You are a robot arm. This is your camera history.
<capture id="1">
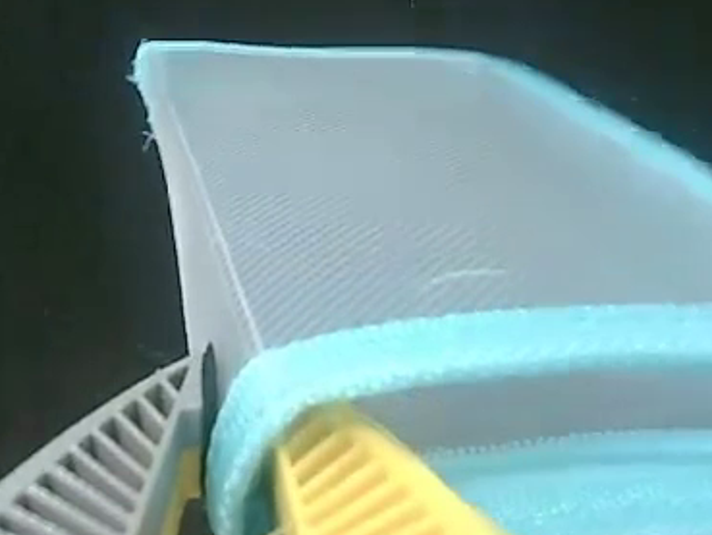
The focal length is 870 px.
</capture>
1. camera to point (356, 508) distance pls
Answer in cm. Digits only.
9.2
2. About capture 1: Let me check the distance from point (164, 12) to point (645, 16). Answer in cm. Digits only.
17.0
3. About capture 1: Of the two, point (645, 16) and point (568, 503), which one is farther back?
point (645, 16)
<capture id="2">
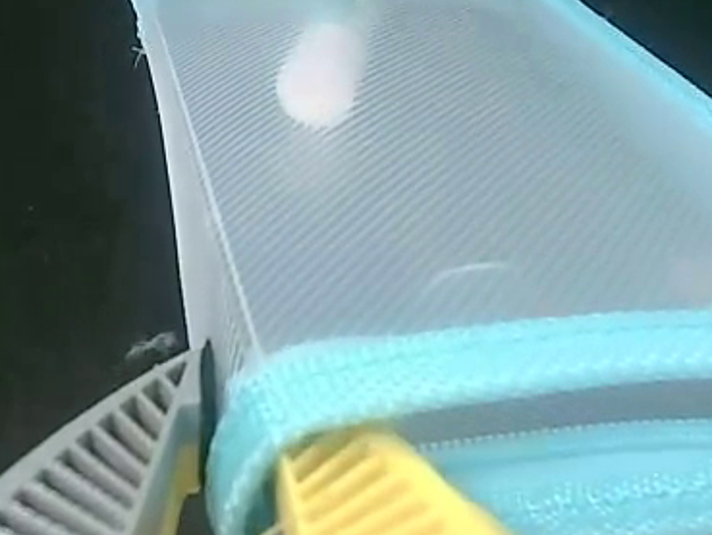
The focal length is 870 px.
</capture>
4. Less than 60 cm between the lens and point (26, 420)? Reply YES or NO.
YES.
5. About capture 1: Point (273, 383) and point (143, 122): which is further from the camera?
point (143, 122)
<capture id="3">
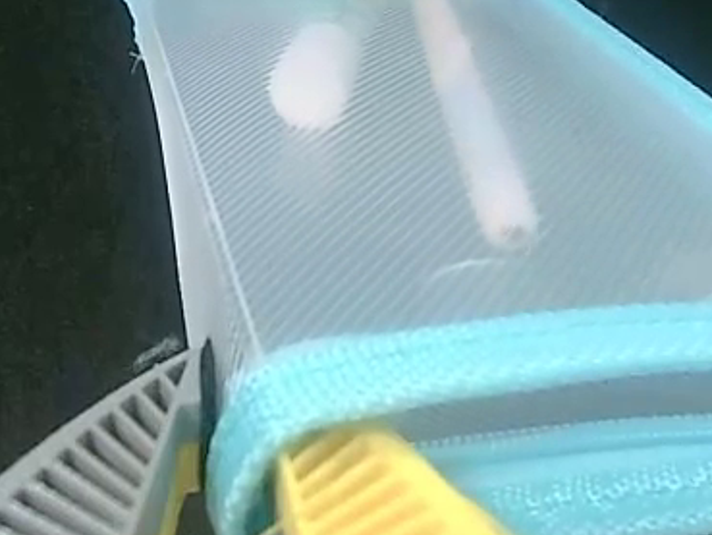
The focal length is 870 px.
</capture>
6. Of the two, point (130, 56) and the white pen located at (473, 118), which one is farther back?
point (130, 56)
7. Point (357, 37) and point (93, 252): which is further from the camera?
point (93, 252)
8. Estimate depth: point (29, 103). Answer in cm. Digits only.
28.6
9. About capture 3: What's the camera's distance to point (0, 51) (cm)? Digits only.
28.4
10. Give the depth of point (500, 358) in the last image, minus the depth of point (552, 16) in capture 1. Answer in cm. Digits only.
-19.8
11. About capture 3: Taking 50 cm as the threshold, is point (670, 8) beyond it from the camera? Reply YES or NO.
NO.
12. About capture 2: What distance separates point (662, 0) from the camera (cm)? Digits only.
29.8
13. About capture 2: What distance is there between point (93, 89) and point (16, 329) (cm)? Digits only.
8.5
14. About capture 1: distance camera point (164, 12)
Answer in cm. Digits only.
30.3
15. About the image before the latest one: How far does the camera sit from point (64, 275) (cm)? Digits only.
29.1
